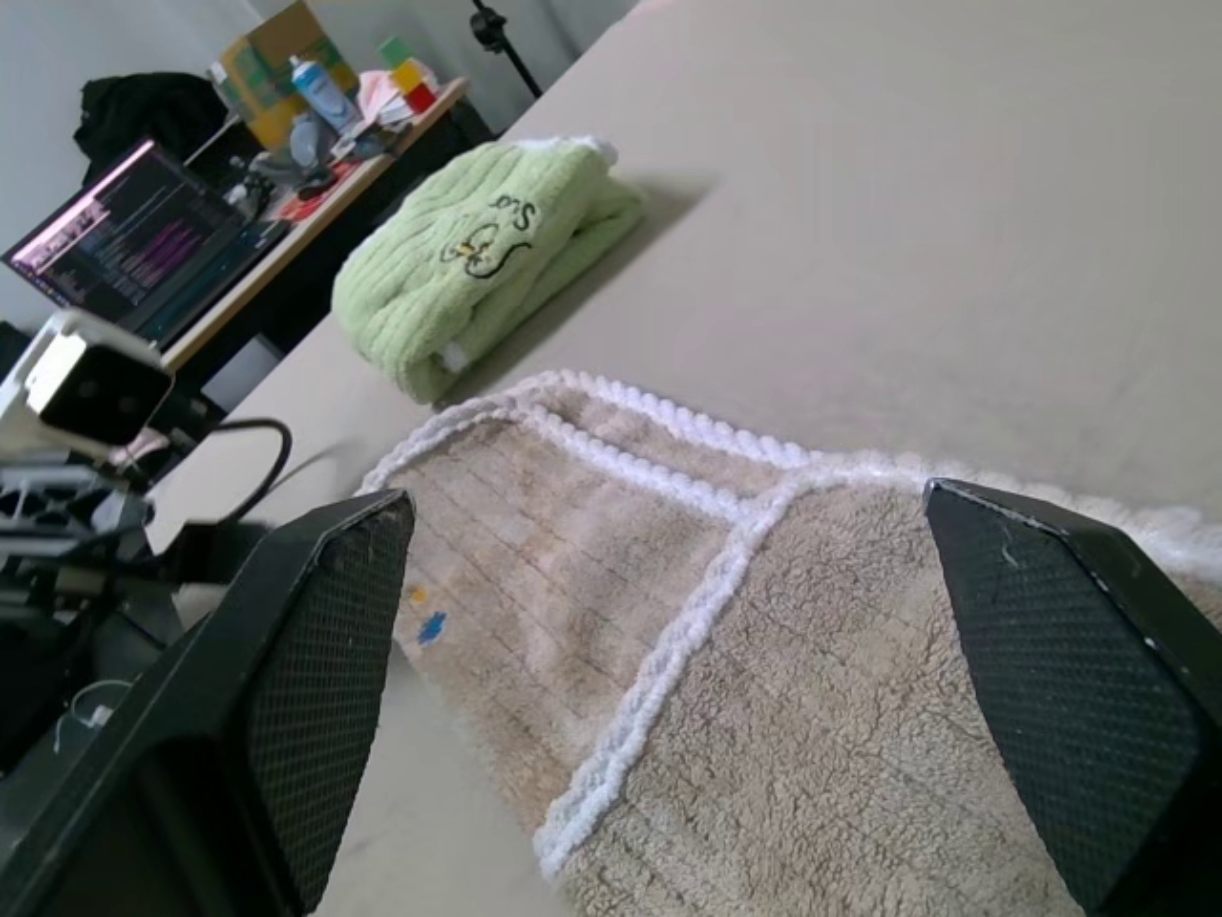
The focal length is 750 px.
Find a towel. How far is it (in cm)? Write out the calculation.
Location: (516, 218)
Opposite edges: (358, 352), (602, 141)
Apparent span = sqrt((602 - 358)^2 + (352 - 141)^2) = 323 px
Real span ≈ 15.9 cm
Depth = focal length * real span / apparent span = 750 * 15.9 / 323 = 36.9 cm
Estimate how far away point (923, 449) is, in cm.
19.1
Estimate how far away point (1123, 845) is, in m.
0.06
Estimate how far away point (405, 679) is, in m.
0.25
